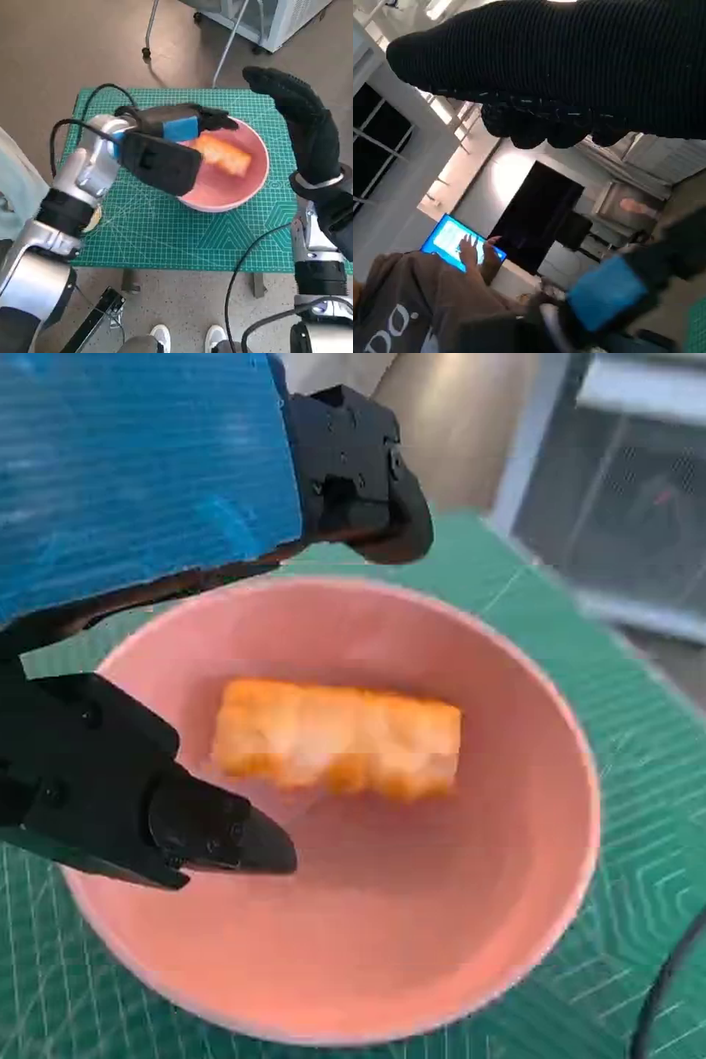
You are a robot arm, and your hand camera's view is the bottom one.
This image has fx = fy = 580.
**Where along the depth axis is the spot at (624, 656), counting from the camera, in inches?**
16.2 in.

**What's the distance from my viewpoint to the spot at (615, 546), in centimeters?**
111.6 cm.

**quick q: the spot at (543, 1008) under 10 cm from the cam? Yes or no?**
No.

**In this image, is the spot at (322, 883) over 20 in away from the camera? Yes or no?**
No.

